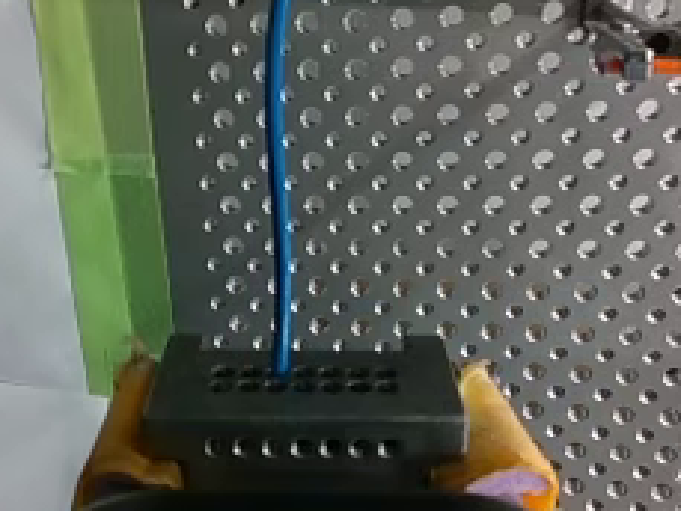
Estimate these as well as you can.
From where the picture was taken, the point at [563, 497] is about 44.0 cm away.
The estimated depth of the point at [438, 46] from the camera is 37.9 cm.
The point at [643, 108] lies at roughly 38.2 cm from the camera.
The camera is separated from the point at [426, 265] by 41.5 cm.
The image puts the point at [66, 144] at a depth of 41.5 cm.
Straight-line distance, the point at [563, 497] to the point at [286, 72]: 24.2 cm.
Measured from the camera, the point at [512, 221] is 40.3 cm away.
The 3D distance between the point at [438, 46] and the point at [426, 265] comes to 9.9 cm.
